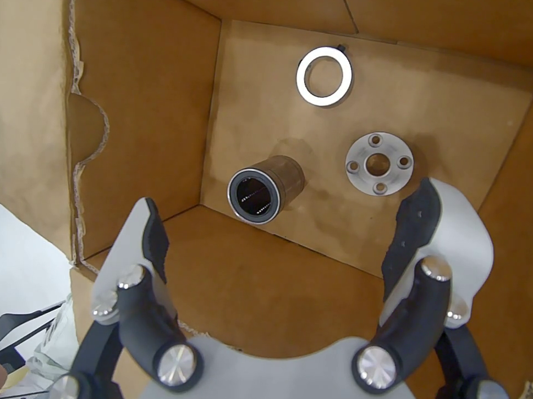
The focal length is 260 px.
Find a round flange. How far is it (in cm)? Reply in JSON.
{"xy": [378, 160], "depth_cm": 23.1}
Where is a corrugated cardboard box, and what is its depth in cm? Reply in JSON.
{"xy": [149, 39], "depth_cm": 20.6}
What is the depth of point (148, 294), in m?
0.08
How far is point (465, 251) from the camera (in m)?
0.07
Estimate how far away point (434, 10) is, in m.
0.14
